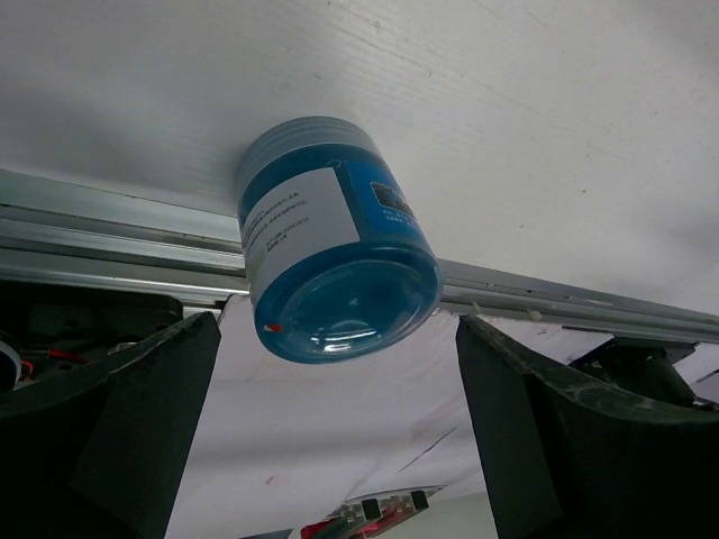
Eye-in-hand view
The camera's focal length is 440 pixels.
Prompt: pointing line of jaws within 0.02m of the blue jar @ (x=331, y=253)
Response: No

